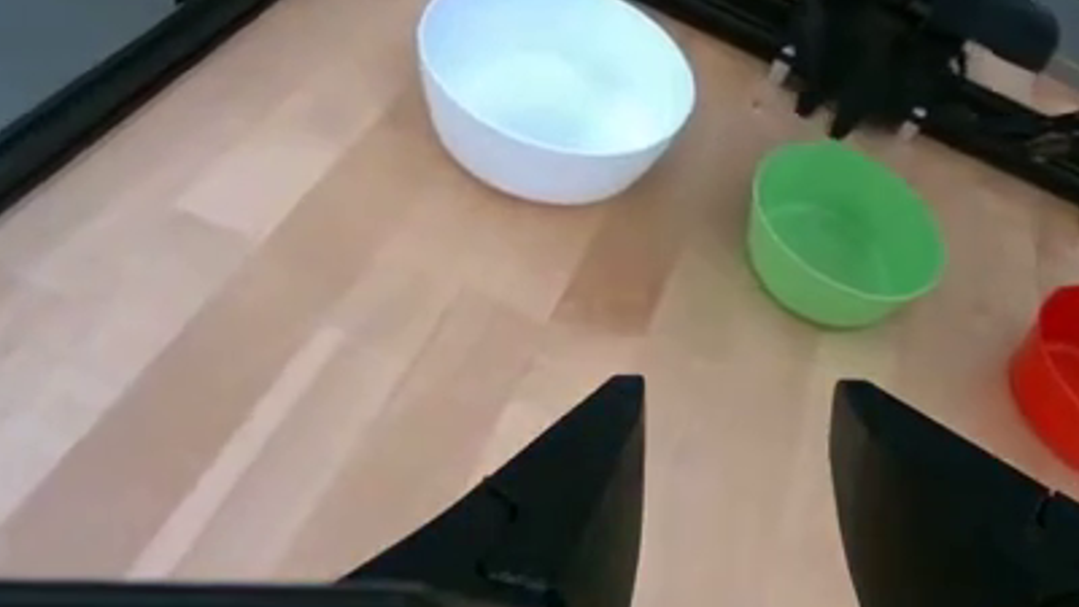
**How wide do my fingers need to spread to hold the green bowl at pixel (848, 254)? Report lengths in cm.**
Probably around 11.7 centimetres.

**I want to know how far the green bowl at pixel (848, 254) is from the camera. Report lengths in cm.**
The depth is 54.7 centimetres.

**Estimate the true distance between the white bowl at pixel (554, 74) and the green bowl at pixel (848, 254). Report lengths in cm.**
About 21.7 centimetres.

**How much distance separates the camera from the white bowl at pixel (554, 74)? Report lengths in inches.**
Its depth is about 21.7 inches.

